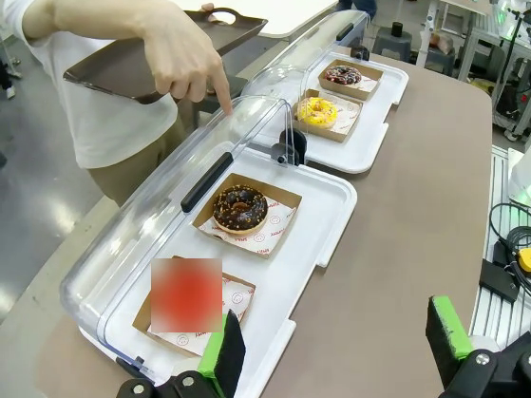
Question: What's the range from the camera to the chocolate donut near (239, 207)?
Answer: 0.569m.

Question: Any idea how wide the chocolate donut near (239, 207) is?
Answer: About 0.093m across.

